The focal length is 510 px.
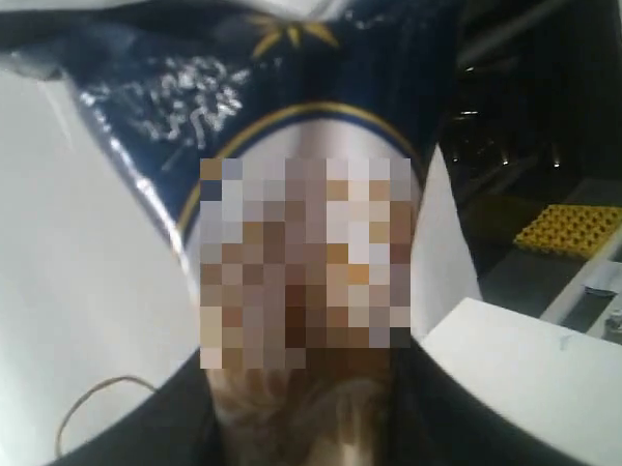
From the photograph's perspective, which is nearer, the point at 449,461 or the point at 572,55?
the point at 449,461

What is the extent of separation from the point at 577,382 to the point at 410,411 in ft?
2.35

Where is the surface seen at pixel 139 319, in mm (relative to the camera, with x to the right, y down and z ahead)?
(-180, 90, 539)

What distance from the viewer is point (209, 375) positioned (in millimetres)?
85

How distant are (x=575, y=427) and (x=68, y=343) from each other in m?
0.57

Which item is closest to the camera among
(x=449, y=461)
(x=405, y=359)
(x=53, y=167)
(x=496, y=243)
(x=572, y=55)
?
(x=449, y=461)

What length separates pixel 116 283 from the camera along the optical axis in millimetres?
519

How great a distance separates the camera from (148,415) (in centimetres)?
7.4

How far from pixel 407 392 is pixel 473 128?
10.892ft

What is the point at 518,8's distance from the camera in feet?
6.47

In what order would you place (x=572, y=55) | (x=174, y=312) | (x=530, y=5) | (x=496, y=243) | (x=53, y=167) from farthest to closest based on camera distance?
1. (x=496, y=243)
2. (x=572, y=55)
3. (x=530, y=5)
4. (x=174, y=312)
5. (x=53, y=167)

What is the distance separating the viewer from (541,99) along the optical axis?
3.21 meters

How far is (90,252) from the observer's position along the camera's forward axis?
50.1 cm

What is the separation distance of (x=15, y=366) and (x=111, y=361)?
87 millimetres

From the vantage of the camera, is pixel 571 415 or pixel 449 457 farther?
pixel 571 415

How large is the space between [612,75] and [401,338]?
326.8 centimetres

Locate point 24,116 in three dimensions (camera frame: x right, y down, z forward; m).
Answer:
(-0.254, -0.104, 0.447)

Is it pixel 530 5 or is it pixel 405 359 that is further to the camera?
pixel 530 5

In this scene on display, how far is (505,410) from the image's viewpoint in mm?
687

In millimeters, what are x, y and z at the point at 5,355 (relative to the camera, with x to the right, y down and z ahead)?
(-278, 111, 470)

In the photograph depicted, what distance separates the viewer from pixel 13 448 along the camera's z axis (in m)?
0.48

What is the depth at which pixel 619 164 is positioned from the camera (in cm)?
321.8

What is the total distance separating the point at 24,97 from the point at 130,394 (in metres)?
0.31
